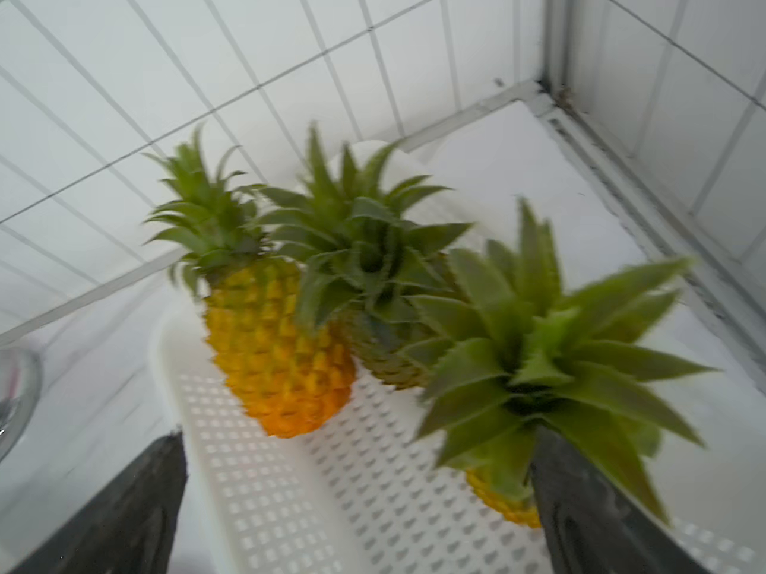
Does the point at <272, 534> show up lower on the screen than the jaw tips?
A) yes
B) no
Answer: A
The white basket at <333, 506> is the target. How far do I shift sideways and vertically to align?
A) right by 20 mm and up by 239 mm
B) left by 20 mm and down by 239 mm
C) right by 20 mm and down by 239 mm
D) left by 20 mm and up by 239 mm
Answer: B
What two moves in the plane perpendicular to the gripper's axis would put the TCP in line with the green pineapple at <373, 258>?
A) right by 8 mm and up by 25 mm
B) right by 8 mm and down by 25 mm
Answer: B
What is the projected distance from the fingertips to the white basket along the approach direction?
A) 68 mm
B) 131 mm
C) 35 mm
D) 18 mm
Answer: B
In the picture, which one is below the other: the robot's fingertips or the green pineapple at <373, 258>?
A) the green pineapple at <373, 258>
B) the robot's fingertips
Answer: B
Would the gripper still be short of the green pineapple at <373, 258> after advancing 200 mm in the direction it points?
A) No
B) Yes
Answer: A
